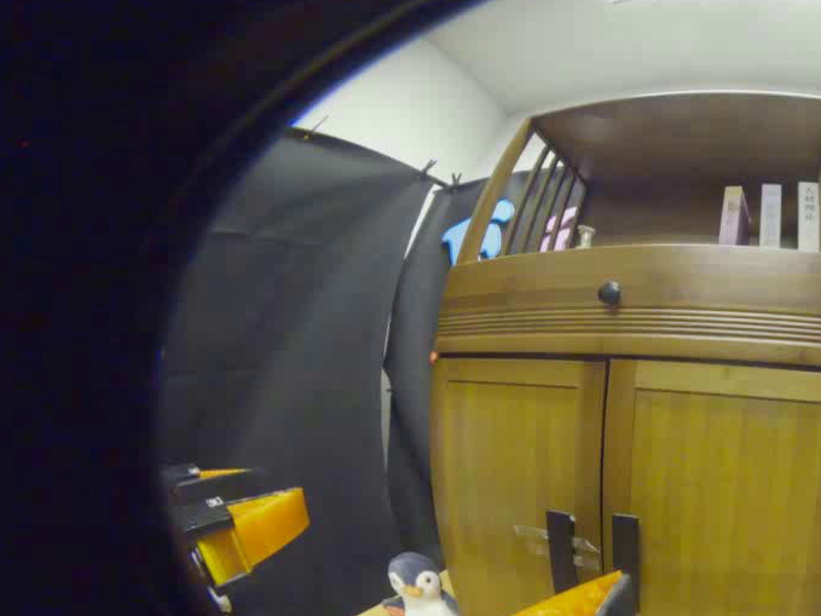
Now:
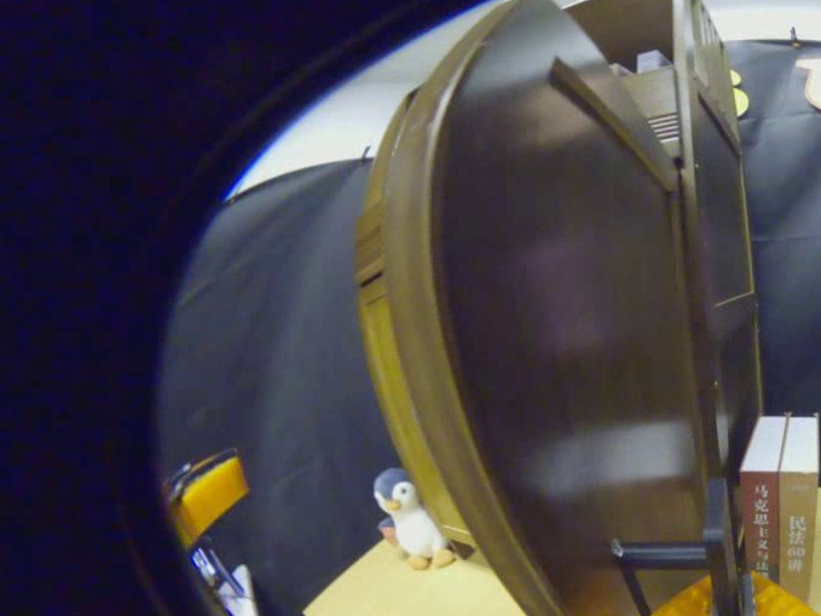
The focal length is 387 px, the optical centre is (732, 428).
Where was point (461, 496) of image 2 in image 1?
moved
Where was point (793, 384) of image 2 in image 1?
hidden
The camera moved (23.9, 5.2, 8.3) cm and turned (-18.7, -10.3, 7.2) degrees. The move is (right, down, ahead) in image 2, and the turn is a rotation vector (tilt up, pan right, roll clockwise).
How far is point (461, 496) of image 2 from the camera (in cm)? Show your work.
Same point in image 1: it moved, so can't triangulate
Depth ≈ 6.8 cm
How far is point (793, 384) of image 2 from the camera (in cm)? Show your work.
Same point in image 1: hidden, so can't triangulate
Depth ≈ 90.8 cm
